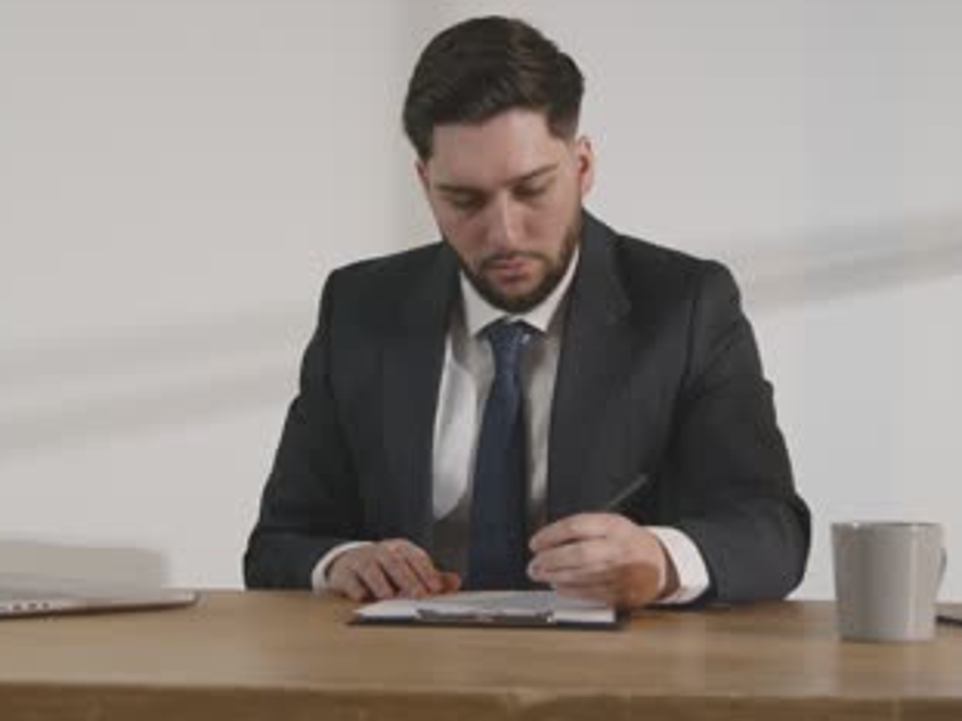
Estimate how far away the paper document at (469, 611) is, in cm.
144.0
